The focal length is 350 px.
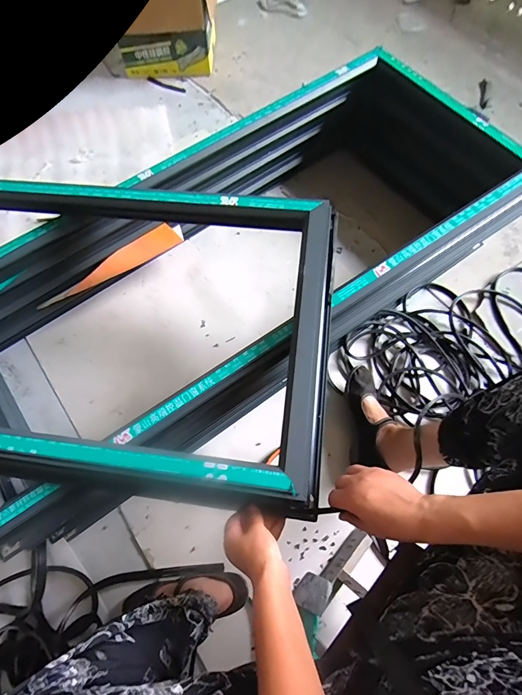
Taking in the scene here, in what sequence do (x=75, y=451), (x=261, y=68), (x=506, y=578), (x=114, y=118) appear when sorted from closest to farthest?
(x=506, y=578) < (x=75, y=451) < (x=114, y=118) < (x=261, y=68)

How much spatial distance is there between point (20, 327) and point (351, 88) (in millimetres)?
1071

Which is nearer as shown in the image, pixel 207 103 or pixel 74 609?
pixel 74 609

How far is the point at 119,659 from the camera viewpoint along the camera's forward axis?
14.33 inches

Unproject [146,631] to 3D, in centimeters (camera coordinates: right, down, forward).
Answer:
(-15.7, 39.1, 42.3)

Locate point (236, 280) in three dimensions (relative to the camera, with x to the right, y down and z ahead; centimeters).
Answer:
(-7.5, -17.8, 102.1)

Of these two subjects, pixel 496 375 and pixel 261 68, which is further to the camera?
pixel 261 68

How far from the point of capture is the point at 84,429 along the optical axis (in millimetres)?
807

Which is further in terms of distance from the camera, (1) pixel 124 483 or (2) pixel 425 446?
(2) pixel 425 446

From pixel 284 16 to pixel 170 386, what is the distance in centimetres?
158.7

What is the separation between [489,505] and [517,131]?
1.431 m

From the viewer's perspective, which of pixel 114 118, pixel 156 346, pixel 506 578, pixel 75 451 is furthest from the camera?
pixel 114 118

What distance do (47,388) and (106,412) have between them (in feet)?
0.584

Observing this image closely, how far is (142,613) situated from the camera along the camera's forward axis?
17.46 inches

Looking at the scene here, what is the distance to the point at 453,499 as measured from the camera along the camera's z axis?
0.389 metres

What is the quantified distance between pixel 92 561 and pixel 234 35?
184.6 cm

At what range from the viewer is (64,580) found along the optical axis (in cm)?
65.1

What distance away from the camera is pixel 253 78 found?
1.404 metres

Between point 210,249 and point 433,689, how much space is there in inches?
40.24

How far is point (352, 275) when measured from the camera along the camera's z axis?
3.485 ft

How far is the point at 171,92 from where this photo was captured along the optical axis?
1.376 m

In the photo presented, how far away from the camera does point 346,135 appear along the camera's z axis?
1119 millimetres

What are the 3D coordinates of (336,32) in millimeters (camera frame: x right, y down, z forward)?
(284, -1214, 1571)
